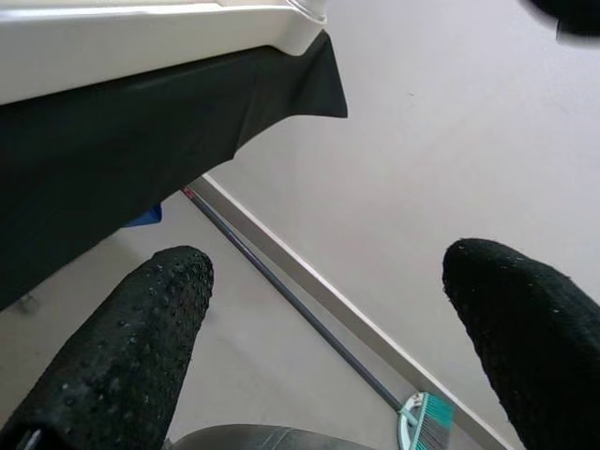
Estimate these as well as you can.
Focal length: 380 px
* **the spot at (x=549, y=424) or the broom at (x=421, y=416) farther away:** The broom at (x=421, y=416).
* **sensor-to-spot at (x=423, y=136) distance:** 79 cm.
* **the spot at (x=341, y=315) depth value:** 108 cm.
* **nearer item, the spot at (x=149, y=396) vs the spot at (x=288, y=381):** The spot at (x=149, y=396).
* **depth order the spot at (x=201, y=312) vs the spot at (x=289, y=252) - farther:** The spot at (x=289, y=252).
